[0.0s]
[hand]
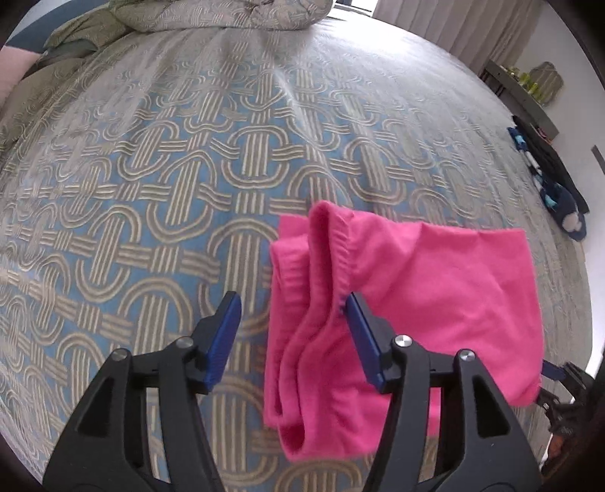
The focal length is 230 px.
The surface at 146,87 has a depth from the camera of 25.3 cm.
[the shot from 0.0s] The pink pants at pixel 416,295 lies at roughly 14.5 cm from the camera.
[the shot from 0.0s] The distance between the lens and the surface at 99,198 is 16.8 cm.
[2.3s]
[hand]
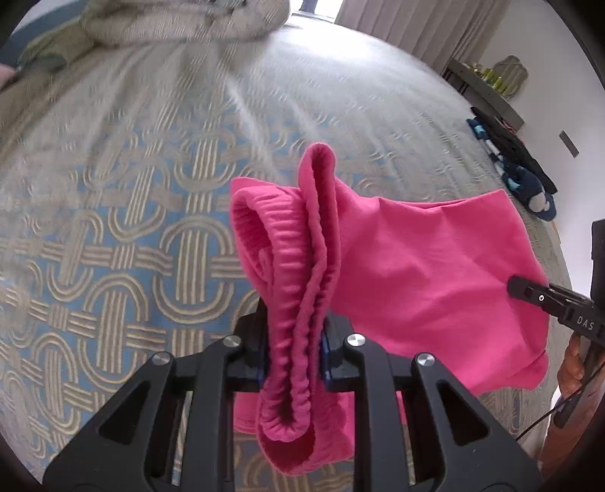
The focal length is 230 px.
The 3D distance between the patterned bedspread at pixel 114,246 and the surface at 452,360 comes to 30.1 cm.
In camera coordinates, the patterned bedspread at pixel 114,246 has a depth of 15.6 cm.
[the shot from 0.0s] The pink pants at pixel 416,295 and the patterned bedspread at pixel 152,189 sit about 23.5 cm from each other.
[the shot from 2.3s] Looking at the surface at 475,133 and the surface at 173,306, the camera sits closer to the surface at 173,306.
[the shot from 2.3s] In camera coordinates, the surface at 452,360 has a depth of 14.0 cm.
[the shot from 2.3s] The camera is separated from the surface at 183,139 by 22.7 cm.
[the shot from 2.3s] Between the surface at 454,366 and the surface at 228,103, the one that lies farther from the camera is the surface at 228,103.
